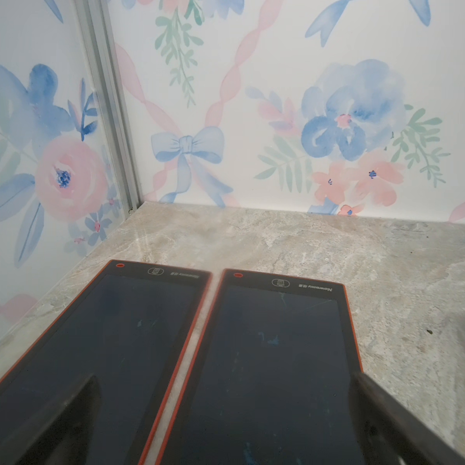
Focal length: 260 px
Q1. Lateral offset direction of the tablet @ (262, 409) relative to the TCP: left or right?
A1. Right

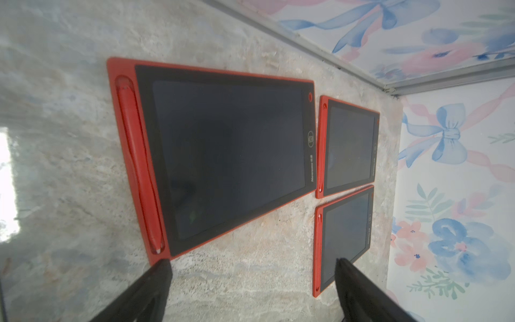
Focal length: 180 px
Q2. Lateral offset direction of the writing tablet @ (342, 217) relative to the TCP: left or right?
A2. Right

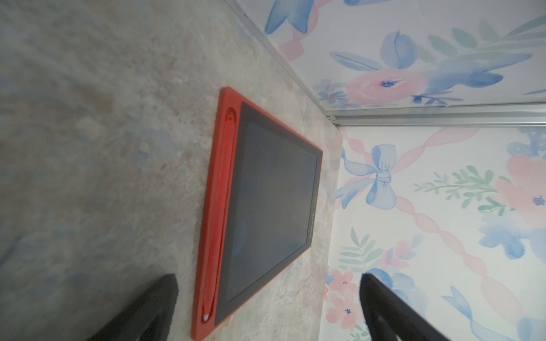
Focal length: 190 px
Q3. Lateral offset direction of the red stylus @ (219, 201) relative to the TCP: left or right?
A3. Left

